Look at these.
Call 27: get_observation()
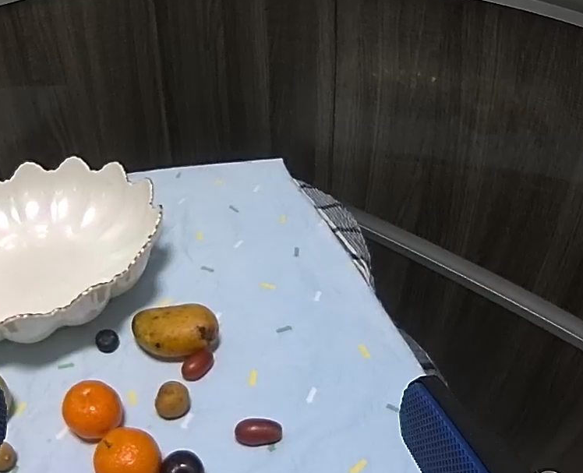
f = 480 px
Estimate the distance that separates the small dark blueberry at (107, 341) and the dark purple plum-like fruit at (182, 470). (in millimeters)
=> 151 millimetres
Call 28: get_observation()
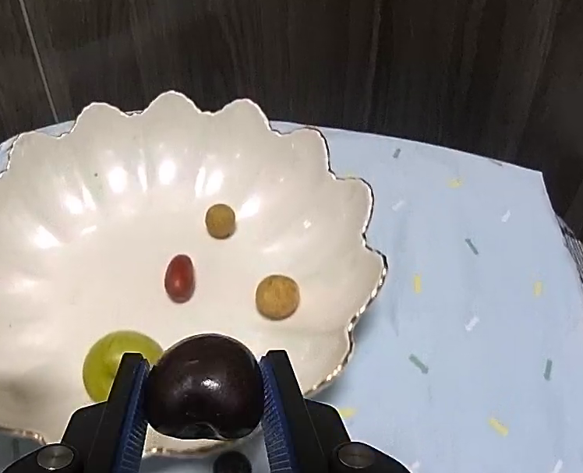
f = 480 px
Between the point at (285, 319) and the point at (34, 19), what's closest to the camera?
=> The point at (285, 319)
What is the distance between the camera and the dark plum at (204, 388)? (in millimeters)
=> 99 millimetres
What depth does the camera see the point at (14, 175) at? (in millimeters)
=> 310 millimetres
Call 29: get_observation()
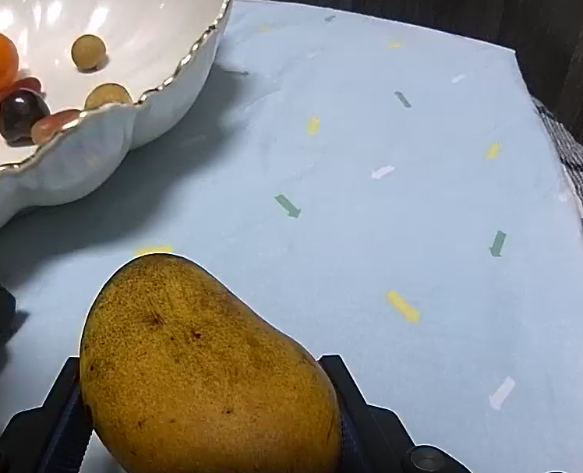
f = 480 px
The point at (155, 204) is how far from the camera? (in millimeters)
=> 203 millimetres
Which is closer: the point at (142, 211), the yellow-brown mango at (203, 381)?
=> The yellow-brown mango at (203, 381)
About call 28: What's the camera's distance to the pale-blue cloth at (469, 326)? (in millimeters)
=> 306 millimetres
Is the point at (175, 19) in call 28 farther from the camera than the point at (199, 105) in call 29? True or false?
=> True
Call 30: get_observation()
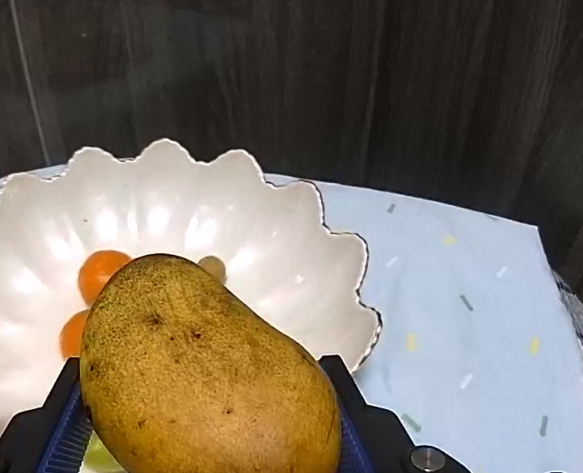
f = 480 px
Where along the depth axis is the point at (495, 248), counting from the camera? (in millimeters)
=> 392 millimetres
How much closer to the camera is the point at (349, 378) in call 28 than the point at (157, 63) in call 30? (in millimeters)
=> 208 millimetres
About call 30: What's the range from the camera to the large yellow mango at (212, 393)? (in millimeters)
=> 87 millimetres
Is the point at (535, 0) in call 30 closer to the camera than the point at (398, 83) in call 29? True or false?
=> False
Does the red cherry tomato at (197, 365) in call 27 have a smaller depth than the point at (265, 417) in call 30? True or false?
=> False
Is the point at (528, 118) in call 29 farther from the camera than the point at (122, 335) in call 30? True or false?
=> True
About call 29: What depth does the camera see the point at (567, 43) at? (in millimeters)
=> 301 millimetres
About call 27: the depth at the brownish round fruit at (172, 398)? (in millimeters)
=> 327 millimetres
